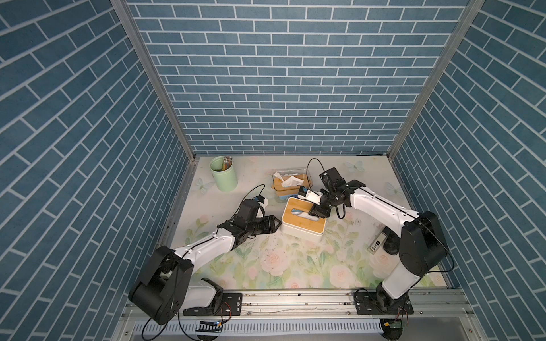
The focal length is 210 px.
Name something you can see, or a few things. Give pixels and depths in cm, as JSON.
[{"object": "green pencil cup", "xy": [226, 180], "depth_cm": 98.3}, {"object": "aluminium mounting rail", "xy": [444, 303], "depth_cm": 77.2}, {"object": "bundle of coloured pencils", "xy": [227, 161], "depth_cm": 96.0}, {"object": "small grey remote device", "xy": [374, 246], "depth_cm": 86.0}]
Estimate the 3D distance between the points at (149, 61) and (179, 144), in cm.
43.1
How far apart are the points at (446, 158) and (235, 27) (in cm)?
96.5
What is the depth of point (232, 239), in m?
0.602
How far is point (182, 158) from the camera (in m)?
1.177
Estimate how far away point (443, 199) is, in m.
0.862
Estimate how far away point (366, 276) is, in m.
0.823
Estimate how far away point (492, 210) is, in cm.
66.9
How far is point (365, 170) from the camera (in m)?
1.172
